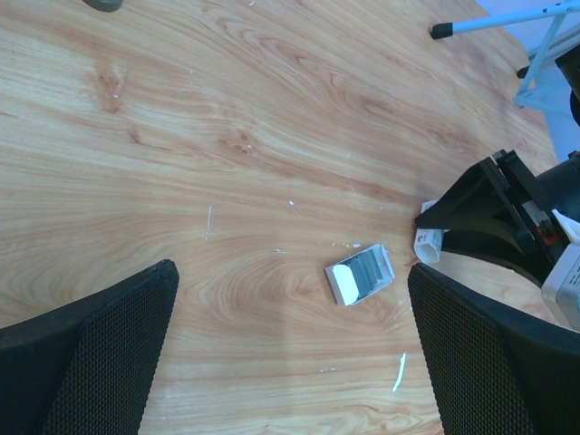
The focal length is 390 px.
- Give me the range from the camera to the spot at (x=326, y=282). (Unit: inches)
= 11.4
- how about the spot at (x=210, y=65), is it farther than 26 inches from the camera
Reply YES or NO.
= NO
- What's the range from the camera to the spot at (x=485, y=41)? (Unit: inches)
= 26.3
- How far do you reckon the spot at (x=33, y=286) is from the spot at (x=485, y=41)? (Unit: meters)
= 0.746
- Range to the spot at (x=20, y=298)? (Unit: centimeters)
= 17.5
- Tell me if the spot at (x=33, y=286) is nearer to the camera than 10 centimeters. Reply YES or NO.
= NO
